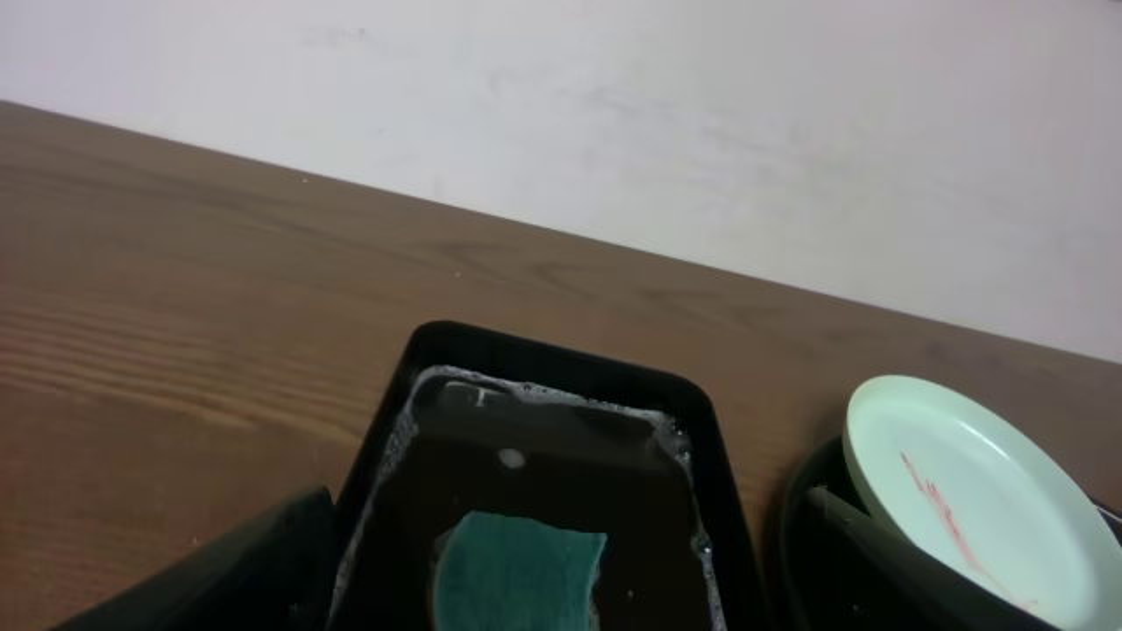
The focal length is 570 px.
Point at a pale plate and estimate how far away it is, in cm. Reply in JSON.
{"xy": [959, 484], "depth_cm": 38.3}
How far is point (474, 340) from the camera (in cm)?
33.7
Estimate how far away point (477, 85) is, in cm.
51.2
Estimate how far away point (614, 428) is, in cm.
35.2
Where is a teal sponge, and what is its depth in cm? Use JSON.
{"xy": [516, 567], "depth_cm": 25.7}
